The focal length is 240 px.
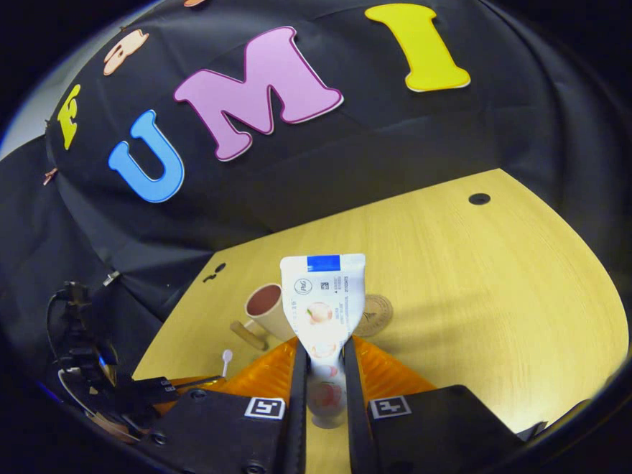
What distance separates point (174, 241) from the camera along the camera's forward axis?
765 millimetres

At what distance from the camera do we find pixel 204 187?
0.625 metres

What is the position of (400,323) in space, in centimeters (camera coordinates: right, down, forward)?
(12.1, 14.2, 29.6)

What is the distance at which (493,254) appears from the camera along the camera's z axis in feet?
0.966

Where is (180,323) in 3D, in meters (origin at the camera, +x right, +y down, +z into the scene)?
(-0.436, 0.312, 0.599)

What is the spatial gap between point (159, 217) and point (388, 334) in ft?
2.705

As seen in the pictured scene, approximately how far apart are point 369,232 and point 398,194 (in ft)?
0.552

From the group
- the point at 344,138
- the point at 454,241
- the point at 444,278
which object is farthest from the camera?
the point at 344,138

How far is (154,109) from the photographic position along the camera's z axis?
0.425 meters

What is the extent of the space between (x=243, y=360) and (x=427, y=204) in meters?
0.557

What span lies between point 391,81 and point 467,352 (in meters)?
0.559

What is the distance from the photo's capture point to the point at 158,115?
43.9 centimetres

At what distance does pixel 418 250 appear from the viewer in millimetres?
403

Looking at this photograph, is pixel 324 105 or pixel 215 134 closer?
pixel 324 105

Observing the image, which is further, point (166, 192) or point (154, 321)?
point (154, 321)

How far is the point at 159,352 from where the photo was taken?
20.13 inches

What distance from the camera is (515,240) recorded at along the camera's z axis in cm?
28.4

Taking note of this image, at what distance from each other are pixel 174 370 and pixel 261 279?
0.387 metres

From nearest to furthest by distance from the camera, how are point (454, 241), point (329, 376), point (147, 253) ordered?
point (329, 376), point (454, 241), point (147, 253)

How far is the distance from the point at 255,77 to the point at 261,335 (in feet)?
2.036

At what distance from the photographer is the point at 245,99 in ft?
1.388

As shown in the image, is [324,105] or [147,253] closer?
[324,105]

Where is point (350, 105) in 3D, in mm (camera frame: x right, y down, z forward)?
(72, -323, 423)
